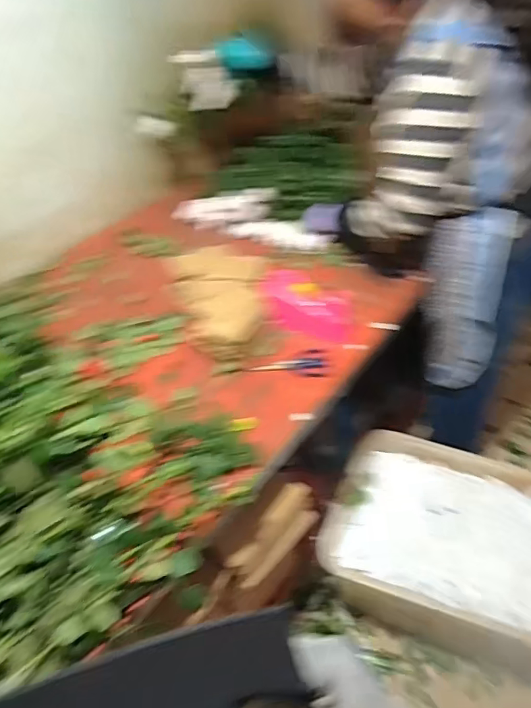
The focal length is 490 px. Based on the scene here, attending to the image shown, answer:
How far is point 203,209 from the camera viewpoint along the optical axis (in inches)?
57.94

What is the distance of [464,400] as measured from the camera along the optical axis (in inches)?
55.19

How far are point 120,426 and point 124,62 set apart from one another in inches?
42.15

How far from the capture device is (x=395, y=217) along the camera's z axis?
1.132 m

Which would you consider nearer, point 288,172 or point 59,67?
point 59,67

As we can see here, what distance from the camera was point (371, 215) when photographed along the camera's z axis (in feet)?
3.737

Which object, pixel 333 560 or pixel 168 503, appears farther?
pixel 333 560

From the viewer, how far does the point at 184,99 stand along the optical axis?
4.549 feet

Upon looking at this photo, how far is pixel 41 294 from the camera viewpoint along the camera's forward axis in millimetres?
1303

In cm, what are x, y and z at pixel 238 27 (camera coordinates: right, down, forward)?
(-6.8, -96.3, 163.4)

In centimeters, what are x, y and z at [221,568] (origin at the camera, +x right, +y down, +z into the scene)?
(-8.5, 43.4, 94.4)

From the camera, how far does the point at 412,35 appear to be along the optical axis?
993 mm

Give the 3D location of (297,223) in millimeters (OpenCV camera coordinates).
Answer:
(96, -342, 1387)

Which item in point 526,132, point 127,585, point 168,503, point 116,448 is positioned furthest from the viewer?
point 526,132

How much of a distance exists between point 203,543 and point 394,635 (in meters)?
0.907

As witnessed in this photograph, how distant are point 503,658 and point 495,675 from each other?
6.5 cm

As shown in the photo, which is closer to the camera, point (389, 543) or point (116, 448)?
point (116, 448)

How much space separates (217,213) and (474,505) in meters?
1.098

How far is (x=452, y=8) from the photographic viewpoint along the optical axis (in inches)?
39.48

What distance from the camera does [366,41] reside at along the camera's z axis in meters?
1.294

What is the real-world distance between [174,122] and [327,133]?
48.7 cm

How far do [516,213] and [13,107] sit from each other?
120.8 centimetres

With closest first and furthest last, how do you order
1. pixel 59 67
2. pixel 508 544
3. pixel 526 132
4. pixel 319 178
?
pixel 526 132, pixel 508 544, pixel 59 67, pixel 319 178
